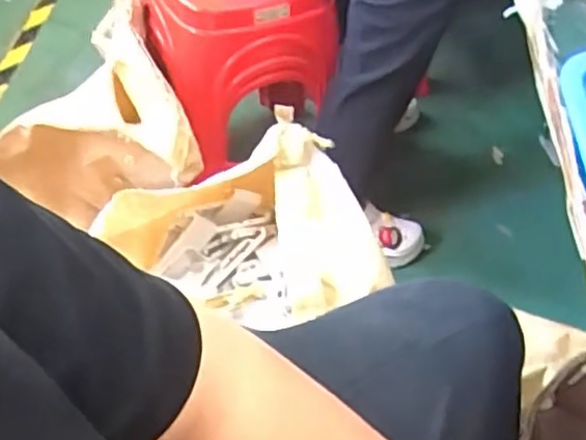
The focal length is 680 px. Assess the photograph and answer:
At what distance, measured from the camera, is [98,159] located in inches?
41.12

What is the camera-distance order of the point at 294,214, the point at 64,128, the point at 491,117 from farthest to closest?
the point at 491,117, the point at 64,128, the point at 294,214

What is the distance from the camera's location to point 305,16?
1.06 m

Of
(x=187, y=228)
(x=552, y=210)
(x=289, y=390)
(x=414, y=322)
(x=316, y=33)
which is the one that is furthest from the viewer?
(x=552, y=210)

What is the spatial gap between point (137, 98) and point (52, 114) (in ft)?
0.40

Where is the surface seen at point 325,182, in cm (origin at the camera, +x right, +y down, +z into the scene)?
(3.8, -4.4, 78.3)

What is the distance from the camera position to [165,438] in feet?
1.20

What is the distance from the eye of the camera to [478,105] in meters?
1.54

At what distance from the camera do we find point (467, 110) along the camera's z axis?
1556 mm

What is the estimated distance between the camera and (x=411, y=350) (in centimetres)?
51.9

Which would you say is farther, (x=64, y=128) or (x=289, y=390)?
(x=64, y=128)

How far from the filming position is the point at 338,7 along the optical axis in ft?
3.57

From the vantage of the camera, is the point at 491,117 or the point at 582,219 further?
the point at 491,117

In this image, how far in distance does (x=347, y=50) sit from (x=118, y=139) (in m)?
0.37

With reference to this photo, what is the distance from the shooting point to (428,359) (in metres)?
0.52

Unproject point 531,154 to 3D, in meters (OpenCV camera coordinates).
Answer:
(0.547, -0.151, 1.515)

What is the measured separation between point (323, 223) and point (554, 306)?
0.79m

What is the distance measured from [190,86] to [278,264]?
514 millimetres

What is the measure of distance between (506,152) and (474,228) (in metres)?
0.28

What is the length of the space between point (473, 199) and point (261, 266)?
67.1 centimetres

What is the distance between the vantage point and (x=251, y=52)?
1074 mm

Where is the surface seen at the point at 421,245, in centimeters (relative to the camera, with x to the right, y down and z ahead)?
(25.5, 5.0, 132.7)

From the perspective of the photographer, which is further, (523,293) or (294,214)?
(523,293)
